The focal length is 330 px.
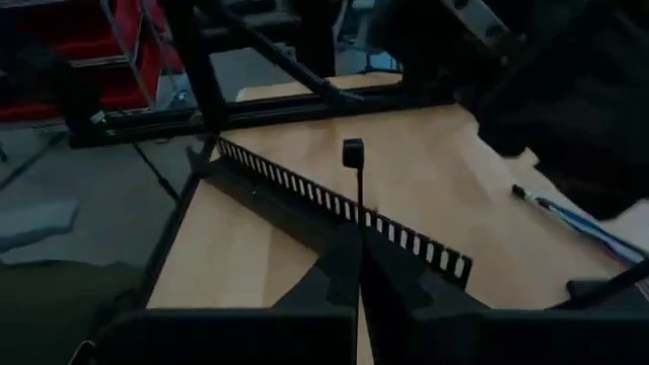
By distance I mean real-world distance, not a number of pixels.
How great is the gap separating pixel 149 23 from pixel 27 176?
4.080 ft

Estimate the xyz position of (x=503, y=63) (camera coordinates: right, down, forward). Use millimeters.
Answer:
(82, -57, 153)

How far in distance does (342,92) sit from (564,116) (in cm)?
46.0

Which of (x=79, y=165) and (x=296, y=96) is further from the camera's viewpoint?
(x=79, y=165)

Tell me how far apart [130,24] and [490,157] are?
2272 millimetres

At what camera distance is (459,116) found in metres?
0.544

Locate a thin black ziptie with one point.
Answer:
(360, 191)

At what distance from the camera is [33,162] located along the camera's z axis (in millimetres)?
2146

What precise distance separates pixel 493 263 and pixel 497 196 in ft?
0.335

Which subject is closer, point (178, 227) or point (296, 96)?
point (178, 227)

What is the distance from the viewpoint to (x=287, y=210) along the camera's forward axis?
0.362 m

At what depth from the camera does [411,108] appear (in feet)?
1.908

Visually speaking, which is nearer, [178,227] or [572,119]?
[572,119]

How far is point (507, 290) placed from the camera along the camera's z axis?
0.979 ft

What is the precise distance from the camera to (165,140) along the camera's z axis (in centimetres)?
61.4

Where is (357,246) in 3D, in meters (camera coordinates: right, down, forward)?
(0.008, 0.017, 0.087)

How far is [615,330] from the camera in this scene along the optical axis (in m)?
0.035

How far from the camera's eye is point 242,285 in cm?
33.3
